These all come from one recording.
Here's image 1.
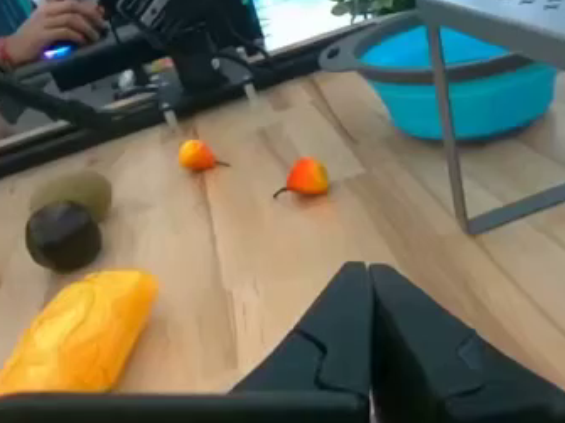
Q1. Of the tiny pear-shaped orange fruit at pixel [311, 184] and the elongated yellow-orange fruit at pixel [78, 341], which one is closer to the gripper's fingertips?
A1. elongated yellow-orange fruit

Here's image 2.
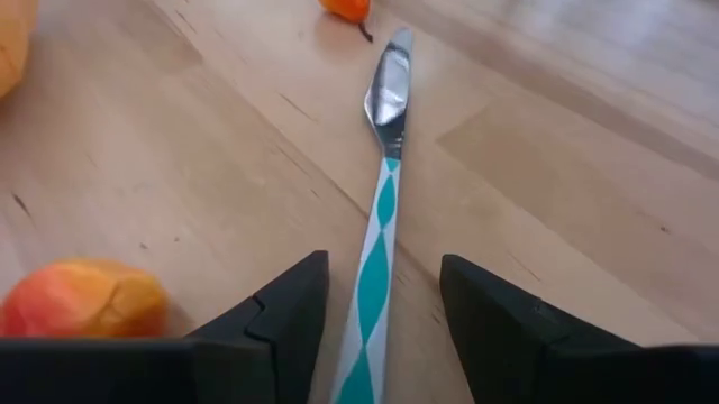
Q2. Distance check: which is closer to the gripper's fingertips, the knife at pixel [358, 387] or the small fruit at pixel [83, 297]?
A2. knife

